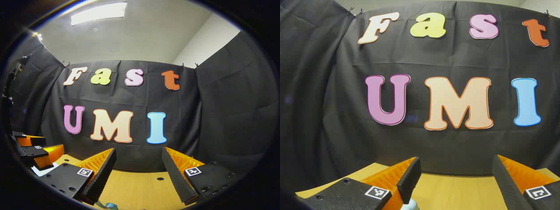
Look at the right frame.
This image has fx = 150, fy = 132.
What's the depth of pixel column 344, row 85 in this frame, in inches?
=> 34.9in
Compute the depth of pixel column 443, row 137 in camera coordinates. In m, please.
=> 0.709m
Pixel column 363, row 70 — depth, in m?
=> 0.849m
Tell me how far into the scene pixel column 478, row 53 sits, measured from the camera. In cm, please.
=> 68.1cm
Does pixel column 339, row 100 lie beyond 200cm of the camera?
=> No
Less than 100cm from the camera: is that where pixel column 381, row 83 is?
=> Yes
